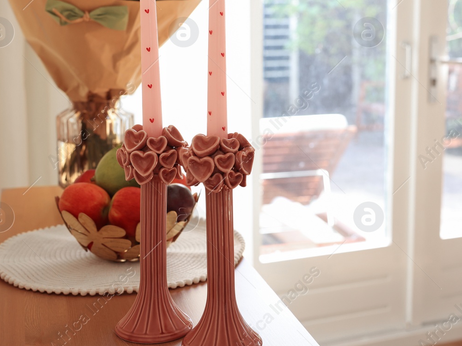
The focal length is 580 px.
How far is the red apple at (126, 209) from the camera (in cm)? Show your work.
Opposite edges: (138, 187), (127, 235)
Real size ≈ 5.9 cm
Size in the image = √((138 − 127)² + (235 − 187)²) = 49 px
Depth = focal length × real size / size in the image = 580 × 5.9 / 49 = 69.8 cm
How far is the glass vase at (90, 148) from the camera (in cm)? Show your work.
Opposite edges: (57, 167), (133, 115)
Real size ≈ 17.5 cm
Size in the image = √((133 − 57)² + (167 − 115)²) = 92 px
Depth = focal length × real size / size in the image = 580 × 17.5 / 92 = 110.3 cm
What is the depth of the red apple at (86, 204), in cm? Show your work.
Opposite edges: (60, 197), (107, 218)
Real size ≈ 6.3 cm
Size in the image = √((107 − 60)² + (218 − 197)²) = 51 px
Depth = focal length × real size / size in the image = 580 × 6.3 / 51 = 71.6 cm
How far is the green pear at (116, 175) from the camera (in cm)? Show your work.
Opposite edges: (113, 148), (135, 186)
Real size ≈ 5.5 cm
Size in the image = √((135 − 113)² + (186 − 148)²) = 44 px
Depth = focal length × real size / size in the image = 580 × 5.5 / 44 = 72.5 cm
